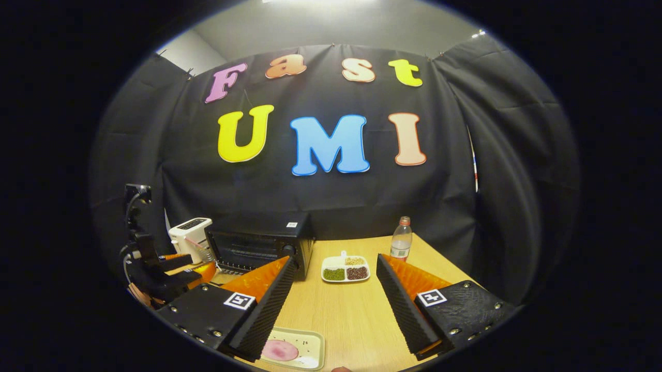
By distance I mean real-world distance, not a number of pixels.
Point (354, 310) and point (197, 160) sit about 1022 millimeters from each other.
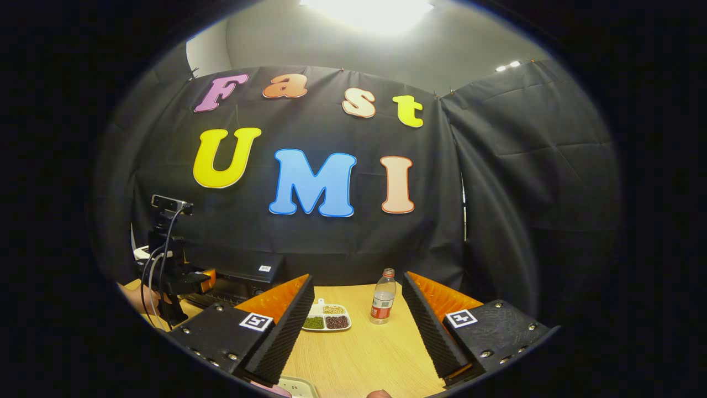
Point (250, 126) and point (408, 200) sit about 811 millimeters from each other.
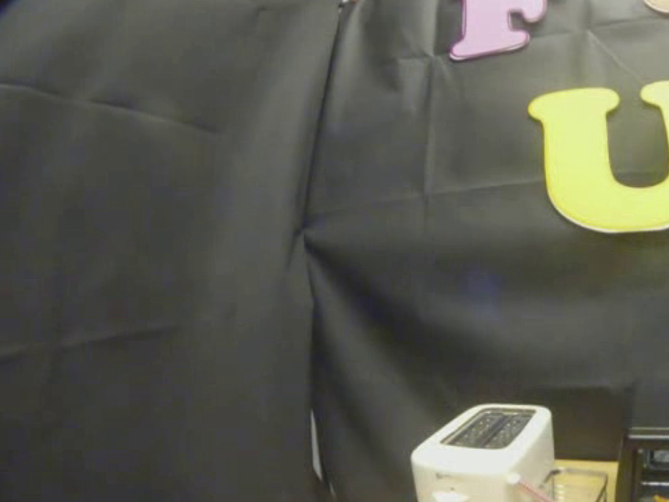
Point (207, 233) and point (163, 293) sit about 152 millimeters from each other.
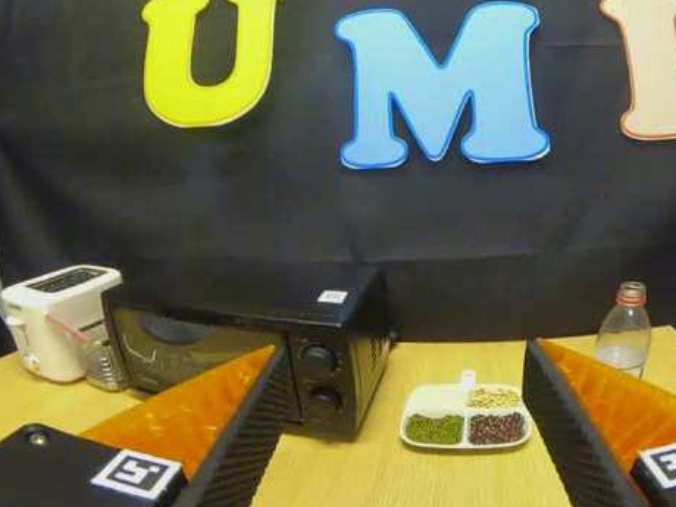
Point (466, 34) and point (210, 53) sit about 459 millimeters from each other.
